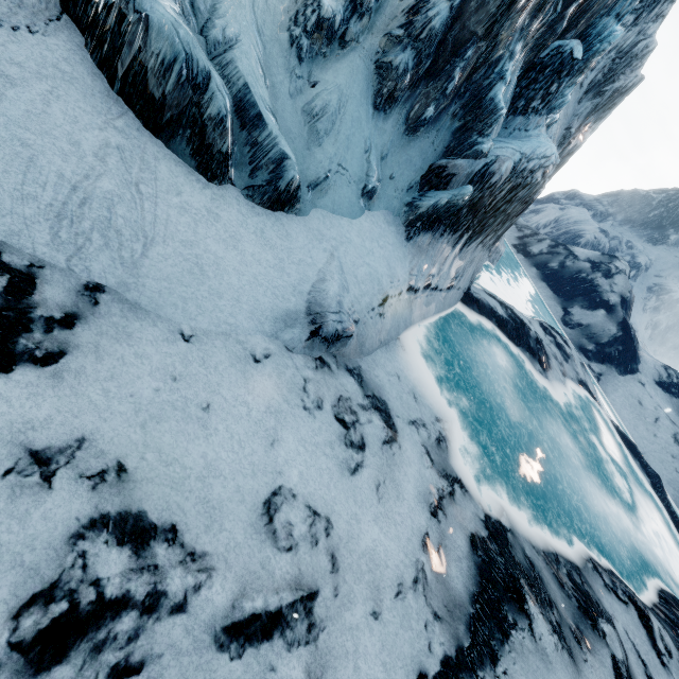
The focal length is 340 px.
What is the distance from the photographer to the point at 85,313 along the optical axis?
4.49 meters

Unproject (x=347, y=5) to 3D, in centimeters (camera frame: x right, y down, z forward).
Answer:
(17, -694, 707)

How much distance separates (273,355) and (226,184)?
133 inches

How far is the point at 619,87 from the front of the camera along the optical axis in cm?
1891

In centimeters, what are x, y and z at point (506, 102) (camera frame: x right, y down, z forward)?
(536, -760, 1088)

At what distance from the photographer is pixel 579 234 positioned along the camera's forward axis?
183 feet

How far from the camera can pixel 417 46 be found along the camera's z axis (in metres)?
7.91

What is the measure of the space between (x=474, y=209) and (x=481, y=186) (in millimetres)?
856

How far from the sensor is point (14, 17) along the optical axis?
4594mm

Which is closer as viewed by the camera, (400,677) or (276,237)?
(400,677)

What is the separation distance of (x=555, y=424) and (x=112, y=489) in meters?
18.7

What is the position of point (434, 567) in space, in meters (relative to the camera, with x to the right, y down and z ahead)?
(1.81, 4.33, 6.46)

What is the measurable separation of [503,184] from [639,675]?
14816 mm

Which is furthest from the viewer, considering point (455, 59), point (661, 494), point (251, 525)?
point (661, 494)

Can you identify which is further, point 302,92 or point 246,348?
point 302,92

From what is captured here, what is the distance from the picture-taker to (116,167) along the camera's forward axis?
16.9ft

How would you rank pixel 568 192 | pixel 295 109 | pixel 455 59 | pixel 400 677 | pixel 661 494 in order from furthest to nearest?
pixel 568 192, pixel 661 494, pixel 455 59, pixel 295 109, pixel 400 677

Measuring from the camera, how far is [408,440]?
7.95 metres

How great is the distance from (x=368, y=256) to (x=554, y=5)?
25.9ft

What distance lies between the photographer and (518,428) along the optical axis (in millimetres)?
13797

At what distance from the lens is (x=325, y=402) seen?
6.56 metres

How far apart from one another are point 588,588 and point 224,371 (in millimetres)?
12200

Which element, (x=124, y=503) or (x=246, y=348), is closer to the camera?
(x=124, y=503)
